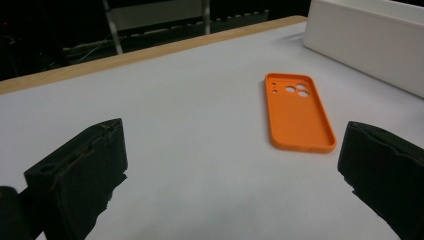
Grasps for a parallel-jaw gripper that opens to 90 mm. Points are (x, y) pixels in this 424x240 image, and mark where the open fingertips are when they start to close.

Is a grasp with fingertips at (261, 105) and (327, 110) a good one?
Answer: Yes

